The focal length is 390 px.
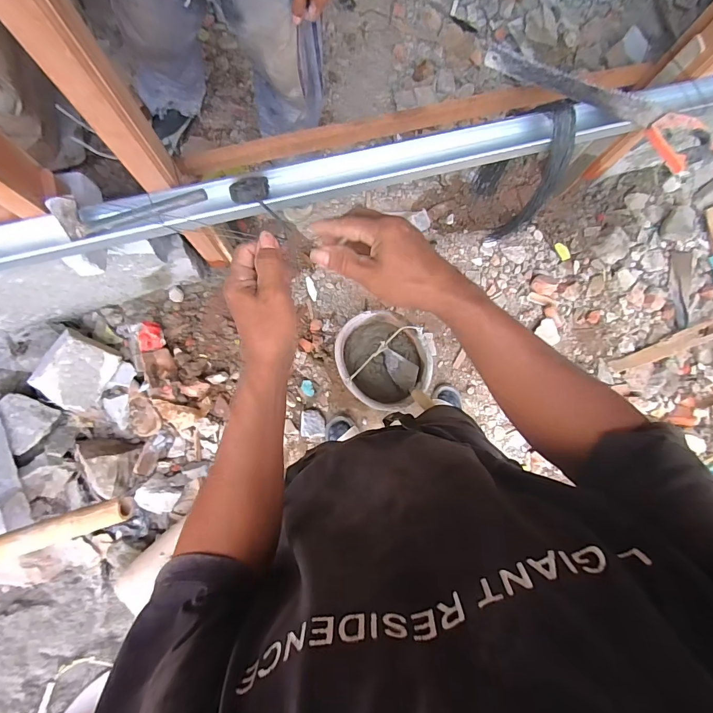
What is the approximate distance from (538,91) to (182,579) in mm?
1079

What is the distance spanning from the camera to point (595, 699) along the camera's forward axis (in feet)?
0.490

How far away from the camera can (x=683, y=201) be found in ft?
4.406

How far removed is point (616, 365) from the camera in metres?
1.299

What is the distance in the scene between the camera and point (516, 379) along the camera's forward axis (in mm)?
324

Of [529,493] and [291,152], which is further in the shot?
[291,152]

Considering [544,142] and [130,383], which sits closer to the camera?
[544,142]

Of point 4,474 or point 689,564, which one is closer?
point 689,564

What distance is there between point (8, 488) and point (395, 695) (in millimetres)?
1310

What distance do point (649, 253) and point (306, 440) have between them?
4.366 feet

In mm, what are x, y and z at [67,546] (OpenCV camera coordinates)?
(-867, 570, 1179)

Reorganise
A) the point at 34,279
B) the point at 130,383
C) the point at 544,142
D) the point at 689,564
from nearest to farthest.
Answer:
the point at 689,564 < the point at 544,142 < the point at 34,279 < the point at 130,383

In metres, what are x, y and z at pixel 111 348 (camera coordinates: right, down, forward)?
(-0.772, -0.026, 1.232)

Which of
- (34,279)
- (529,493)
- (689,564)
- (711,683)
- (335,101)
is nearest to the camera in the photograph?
(711,683)

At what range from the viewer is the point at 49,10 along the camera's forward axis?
43.5 cm

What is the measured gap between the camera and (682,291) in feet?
4.359

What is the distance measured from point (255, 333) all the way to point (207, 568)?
19.0 cm

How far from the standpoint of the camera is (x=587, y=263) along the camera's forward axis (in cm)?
131.4

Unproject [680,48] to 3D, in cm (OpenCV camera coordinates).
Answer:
(74.3, -70.8, 87.1)

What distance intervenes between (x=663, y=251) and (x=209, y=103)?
1646mm

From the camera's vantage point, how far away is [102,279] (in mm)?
1056

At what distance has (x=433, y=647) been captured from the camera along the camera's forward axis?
0.625ft

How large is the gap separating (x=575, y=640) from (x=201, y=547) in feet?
0.837
